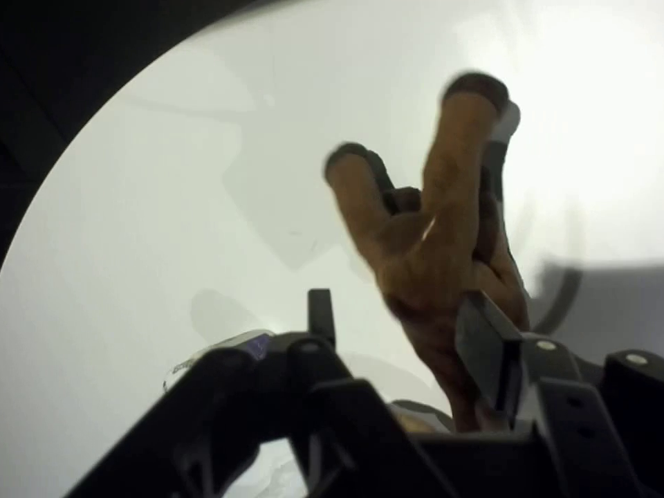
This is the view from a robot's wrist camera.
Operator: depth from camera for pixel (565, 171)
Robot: Estimated at 27.6 cm.
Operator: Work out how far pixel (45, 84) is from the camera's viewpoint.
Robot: Estimated at 146.3 cm.
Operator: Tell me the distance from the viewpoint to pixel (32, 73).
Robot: 148.6 cm or so.
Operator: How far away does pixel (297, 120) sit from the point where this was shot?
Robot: Estimated at 34.4 cm.
